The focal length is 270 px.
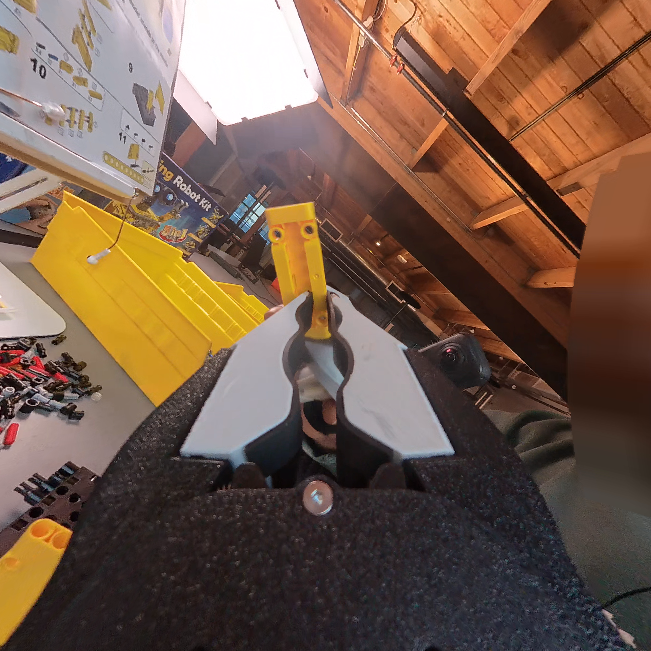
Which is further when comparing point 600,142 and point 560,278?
point 560,278

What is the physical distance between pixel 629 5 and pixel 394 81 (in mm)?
1958

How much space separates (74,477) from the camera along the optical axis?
0.562ft

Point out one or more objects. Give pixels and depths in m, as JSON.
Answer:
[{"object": "grey table", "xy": [114, 393], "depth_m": 0.278}, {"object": "printed instruction sheet", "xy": [88, 81], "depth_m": 0.214}, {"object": "yellow bin", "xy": [123, 299], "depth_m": 0.312}]

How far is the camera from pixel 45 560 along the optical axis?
96mm

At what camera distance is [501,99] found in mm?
2501

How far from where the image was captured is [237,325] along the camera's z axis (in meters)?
0.496

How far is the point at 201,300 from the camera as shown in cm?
51.3

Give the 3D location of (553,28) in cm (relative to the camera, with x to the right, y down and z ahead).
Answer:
(159.5, -207.4, 190.8)

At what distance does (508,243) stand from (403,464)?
15.870 ft

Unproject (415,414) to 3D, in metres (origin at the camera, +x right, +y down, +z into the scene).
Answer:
(0.024, 0.024, 0.073)

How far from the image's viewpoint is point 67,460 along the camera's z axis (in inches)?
7.79

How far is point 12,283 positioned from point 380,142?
4211 millimetres

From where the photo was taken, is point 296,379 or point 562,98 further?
point 562,98

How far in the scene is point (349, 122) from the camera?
3652mm

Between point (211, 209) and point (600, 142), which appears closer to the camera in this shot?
point (211, 209)

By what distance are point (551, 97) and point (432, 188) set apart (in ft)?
5.363

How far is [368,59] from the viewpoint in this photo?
10.153 feet
